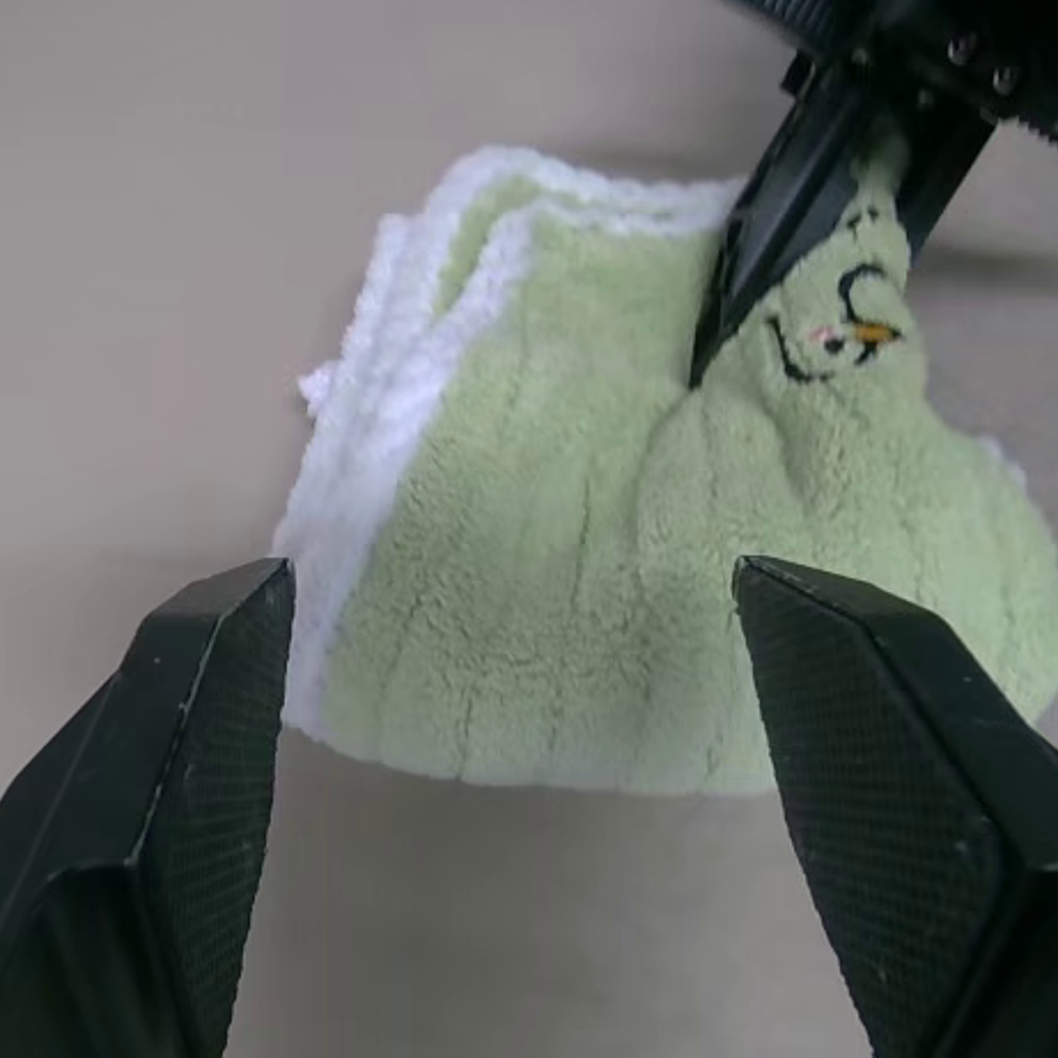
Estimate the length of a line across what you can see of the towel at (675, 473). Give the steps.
Real size ≈ 14.2 cm
Opposite edges: (300, 466), (1021, 480)
Size in the image = √((1021 - 300)² + (480 - 466)²) = 721 px
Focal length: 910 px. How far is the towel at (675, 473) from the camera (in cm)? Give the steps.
Distance from the camera = focal length · real size / size in the image = 910 · 14.2 / 721 = 17.9 cm
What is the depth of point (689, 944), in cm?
14.3
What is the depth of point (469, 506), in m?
0.164
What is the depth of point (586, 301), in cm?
19.9
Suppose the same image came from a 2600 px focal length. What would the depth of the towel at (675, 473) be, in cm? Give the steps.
Distance from the camera = focal length · real size / size in the image = 2600 · 14.2 / 721 = 51.2 cm
